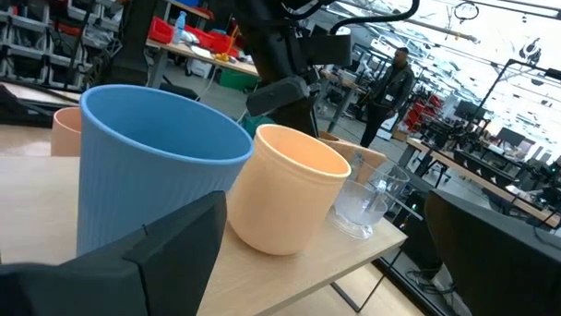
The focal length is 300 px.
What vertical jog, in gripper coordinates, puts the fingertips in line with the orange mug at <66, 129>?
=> Down 3.5 centimeters
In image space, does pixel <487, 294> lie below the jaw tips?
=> Yes
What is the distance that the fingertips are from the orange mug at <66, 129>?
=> Roughly 34.1 centimeters
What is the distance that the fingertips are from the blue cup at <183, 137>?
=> Roughly 11.3 centimeters
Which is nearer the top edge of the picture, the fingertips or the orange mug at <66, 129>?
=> The orange mug at <66, 129>
